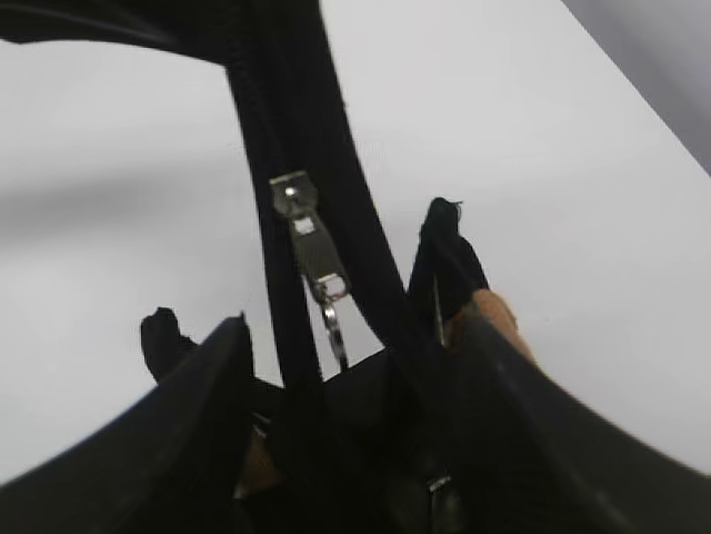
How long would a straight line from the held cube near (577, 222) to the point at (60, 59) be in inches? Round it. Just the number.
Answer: Not found
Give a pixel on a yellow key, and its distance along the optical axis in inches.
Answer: Can't see any yellow key
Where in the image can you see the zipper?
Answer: (271, 144)
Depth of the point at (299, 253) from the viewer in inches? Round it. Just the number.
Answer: 5
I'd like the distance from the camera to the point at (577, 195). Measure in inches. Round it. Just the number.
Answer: 17
